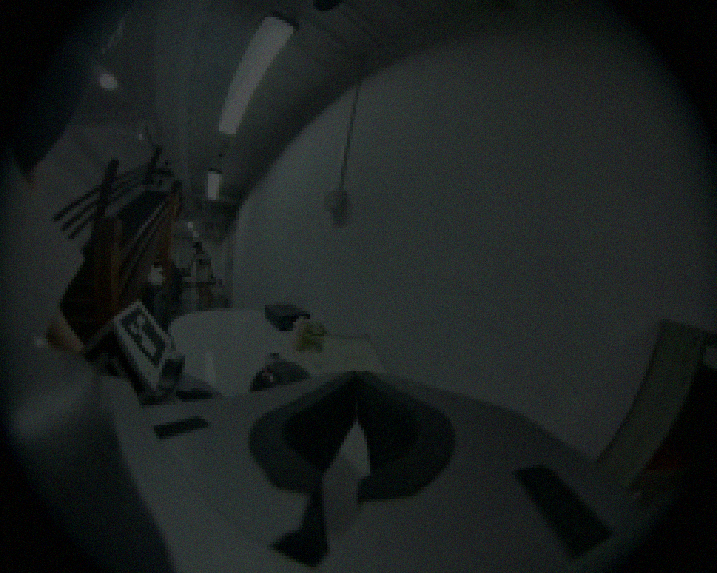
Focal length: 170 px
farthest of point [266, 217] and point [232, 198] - point [232, 198]
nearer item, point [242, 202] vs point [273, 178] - point [273, 178]
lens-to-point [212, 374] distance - 0.36 meters
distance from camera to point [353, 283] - 0.62 meters
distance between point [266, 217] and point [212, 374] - 1.47 meters
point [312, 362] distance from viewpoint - 0.51 meters
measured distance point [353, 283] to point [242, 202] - 3.46 meters
